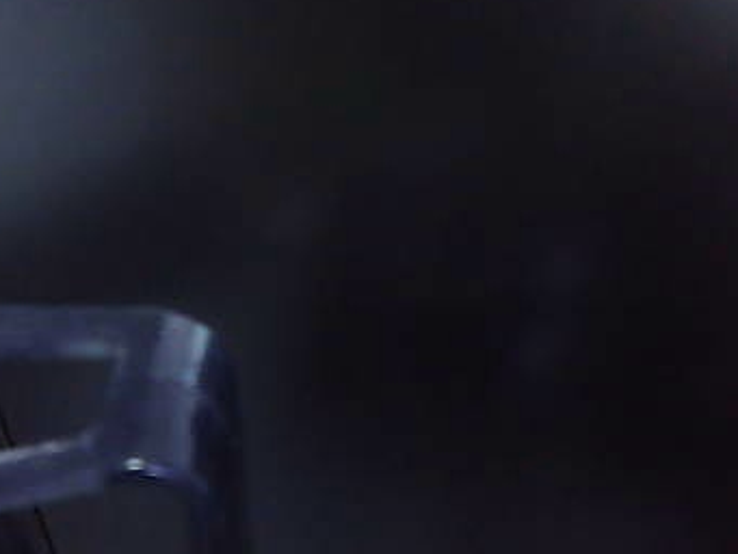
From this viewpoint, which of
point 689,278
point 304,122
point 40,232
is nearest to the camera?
point 689,278

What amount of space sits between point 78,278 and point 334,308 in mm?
71

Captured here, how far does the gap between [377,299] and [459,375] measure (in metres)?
0.025

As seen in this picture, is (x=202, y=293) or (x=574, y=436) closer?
(x=574, y=436)

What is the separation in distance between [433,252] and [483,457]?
48mm

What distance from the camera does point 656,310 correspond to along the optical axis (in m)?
0.213

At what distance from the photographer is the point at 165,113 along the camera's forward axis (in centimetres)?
24.3

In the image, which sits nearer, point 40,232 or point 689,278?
point 689,278

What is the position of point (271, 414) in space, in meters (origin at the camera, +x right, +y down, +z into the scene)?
(-0.024, 0.033, 0.242)

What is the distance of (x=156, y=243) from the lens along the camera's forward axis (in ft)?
0.811

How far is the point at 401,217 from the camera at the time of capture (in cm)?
22.7

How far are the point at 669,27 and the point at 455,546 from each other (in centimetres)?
12.4

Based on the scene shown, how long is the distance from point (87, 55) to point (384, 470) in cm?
12.8

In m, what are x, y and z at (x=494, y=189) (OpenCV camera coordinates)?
(0.028, -0.020, 0.220)

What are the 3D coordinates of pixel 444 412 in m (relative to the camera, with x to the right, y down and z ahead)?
(0.017, 0.031, 0.228)

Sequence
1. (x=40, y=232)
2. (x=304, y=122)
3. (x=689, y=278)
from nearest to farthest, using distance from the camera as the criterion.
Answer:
1. (x=689, y=278)
2. (x=304, y=122)
3. (x=40, y=232)

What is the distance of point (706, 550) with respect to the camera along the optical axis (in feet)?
0.703

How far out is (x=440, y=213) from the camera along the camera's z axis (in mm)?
224

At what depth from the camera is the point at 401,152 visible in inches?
8.88

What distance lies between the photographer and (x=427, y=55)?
0.221 m

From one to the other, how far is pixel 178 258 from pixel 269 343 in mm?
32

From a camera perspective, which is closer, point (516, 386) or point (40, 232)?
point (516, 386)

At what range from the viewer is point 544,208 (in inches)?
8.55
